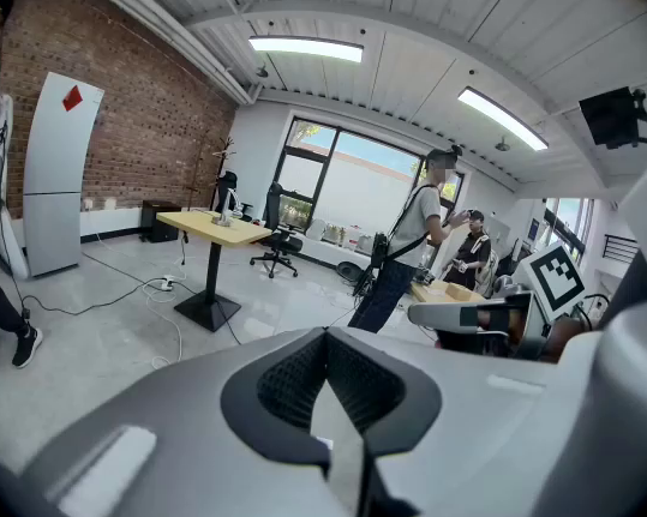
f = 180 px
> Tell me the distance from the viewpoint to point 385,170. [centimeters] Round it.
I'd say 315 cm.
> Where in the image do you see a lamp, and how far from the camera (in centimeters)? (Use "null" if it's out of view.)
222,217, 112 cm
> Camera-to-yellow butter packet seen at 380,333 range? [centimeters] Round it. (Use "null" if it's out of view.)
null
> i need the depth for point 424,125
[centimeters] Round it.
That's 236 cm.
